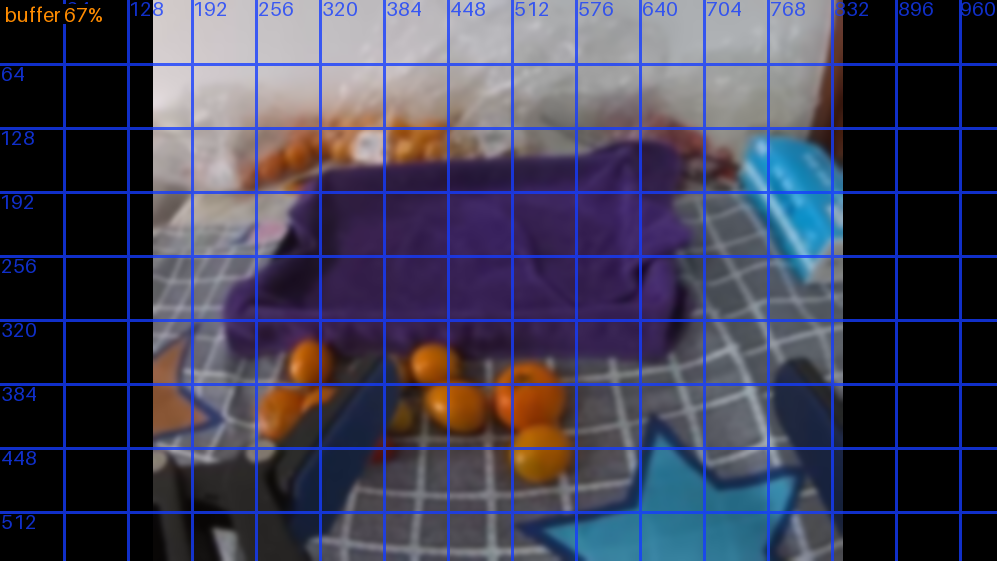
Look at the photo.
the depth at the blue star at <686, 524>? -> 202 mm.
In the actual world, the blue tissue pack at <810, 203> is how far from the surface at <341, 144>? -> 535 mm.
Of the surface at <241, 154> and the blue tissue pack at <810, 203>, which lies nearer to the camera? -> The blue tissue pack at <810, 203>.
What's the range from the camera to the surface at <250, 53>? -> 528 mm.
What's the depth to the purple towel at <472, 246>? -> 391 mm.
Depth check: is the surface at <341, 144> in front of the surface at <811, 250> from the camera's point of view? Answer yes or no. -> No.
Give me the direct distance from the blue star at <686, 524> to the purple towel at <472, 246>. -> 280 mm.
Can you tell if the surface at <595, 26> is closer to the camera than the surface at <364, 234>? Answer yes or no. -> Yes.
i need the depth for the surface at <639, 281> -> 321 mm.
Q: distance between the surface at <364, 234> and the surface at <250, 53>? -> 397 mm.
